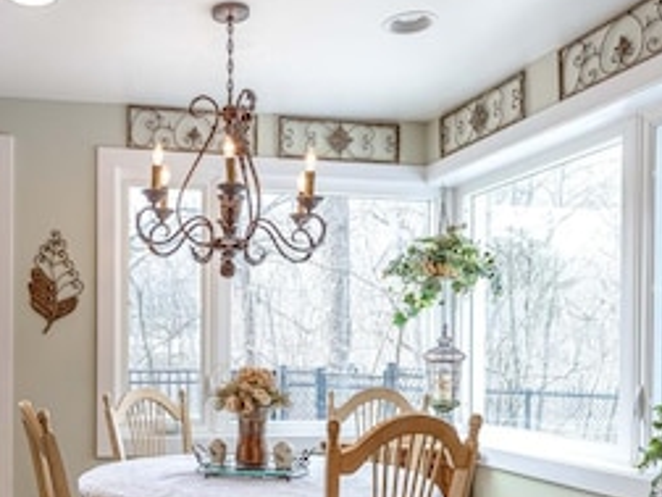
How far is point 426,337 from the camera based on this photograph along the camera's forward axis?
169 inches

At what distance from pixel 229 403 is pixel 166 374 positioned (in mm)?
1377

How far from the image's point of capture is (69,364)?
3.59 metres

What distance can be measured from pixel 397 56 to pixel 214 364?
1.58 m

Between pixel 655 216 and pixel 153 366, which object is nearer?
pixel 655 216

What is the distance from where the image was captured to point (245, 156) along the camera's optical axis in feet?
8.13

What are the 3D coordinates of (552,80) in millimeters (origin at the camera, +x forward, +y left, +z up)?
(3524, -826, 632)

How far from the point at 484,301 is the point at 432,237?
1.50ft

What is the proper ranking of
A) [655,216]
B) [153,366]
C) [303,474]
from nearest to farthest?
[303,474], [655,216], [153,366]

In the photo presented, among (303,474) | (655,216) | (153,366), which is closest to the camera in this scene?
(303,474)

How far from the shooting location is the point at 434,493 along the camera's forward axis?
87.1 inches

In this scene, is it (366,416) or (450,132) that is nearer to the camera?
(366,416)

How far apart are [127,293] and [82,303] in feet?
0.72

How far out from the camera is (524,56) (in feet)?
11.8

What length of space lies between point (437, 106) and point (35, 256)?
6.76 feet

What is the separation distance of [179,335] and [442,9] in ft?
5.97

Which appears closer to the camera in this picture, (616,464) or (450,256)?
(616,464)

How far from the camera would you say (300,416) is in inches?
160

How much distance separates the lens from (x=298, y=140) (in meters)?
4.18

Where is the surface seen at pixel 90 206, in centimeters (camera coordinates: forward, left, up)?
(373, 113, 20)

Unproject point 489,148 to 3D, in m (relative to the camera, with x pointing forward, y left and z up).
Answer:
(3.86, -0.66, 0.42)

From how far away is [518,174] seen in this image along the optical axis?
12.9 ft

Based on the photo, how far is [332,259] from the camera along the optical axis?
4.21 meters
